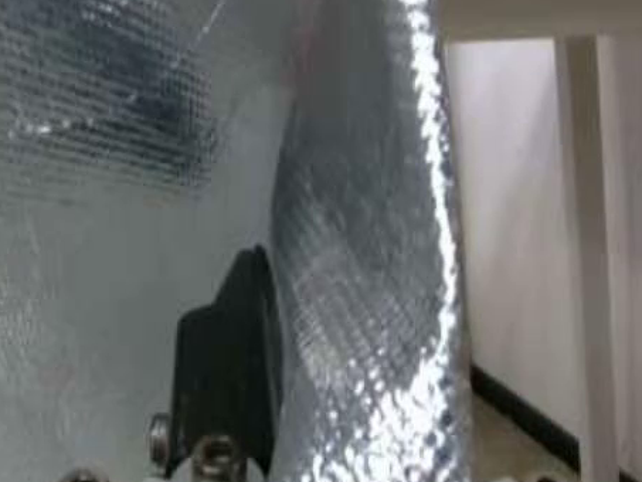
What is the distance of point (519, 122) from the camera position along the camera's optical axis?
1.307m

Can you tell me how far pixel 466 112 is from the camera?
1.419 m

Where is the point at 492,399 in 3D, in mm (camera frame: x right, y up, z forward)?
(353, -252, 1516)

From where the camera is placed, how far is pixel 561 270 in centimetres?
126.4

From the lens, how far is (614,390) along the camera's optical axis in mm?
1139

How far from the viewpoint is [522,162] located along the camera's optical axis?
131.7cm

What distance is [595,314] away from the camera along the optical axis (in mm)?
1103

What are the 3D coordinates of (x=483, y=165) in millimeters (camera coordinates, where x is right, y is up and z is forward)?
(313, 110, 1427)

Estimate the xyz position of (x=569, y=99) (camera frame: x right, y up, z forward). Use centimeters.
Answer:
(34.0, 14.7, 102.9)

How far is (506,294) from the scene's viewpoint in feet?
4.676

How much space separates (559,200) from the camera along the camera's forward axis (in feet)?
4.076

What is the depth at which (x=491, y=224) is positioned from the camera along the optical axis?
4.706ft
